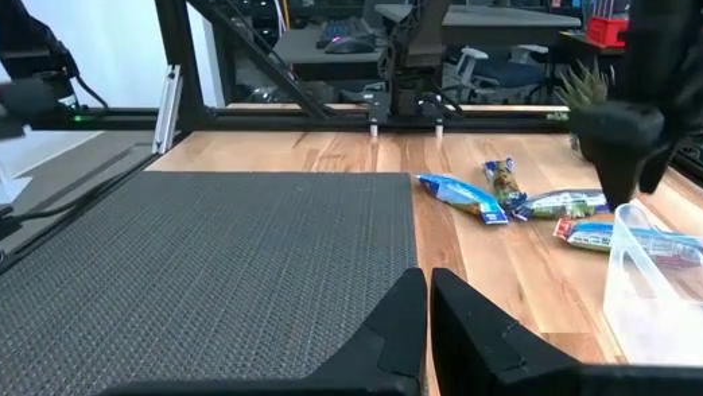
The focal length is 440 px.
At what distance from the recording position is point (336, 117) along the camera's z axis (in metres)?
0.75

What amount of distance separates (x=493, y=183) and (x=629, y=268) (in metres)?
0.22

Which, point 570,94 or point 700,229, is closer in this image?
point 700,229

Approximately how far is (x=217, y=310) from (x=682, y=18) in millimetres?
393

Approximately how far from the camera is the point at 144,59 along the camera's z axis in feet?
9.64

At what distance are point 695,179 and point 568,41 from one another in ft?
7.66

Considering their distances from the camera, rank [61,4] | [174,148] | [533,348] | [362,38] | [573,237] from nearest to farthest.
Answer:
[533,348] → [573,237] → [174,148] → [362,38] → [61,4]

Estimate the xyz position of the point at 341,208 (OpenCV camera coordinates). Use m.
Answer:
(-0.010, 0.011, 0.485)

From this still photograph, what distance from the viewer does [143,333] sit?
1.038 ft

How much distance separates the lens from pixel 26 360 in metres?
0.30

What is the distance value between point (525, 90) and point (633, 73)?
281.5cm

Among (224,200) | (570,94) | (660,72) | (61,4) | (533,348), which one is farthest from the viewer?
(61,4)

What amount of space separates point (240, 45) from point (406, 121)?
0.935ft

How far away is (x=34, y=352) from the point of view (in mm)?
304

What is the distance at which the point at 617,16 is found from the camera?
2164mm

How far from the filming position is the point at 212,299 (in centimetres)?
34.8

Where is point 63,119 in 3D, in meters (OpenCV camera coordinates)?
(-0.475, -0.130, 0.759)

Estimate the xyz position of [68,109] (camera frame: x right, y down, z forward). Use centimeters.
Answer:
(-47.8, -14.9, 77.4)

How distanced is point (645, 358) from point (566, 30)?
1.04 metres

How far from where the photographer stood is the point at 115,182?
564 mm

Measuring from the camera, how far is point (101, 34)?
2.62 m

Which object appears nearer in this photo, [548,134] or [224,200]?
[224,200]

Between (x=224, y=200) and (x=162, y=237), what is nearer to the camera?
(x=162, y=237)
